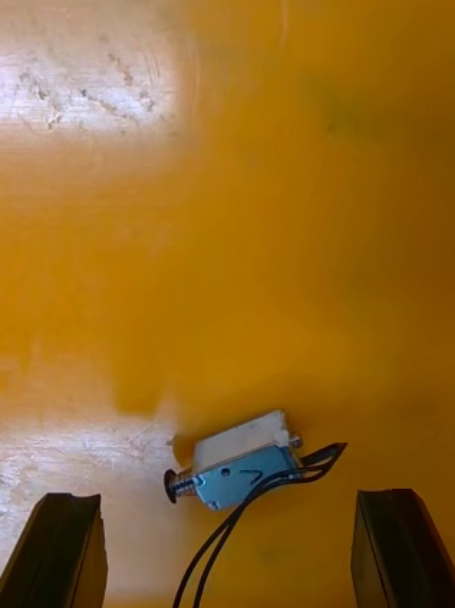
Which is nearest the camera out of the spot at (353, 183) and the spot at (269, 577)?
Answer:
The spot at (353, 183).
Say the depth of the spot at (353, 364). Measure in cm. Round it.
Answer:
12 cm.
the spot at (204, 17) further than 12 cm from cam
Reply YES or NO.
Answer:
NO.
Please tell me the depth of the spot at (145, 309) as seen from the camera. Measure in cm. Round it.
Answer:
11 cm.
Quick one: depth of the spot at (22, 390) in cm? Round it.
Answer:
12 cm.
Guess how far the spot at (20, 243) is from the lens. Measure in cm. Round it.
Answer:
11 cm.
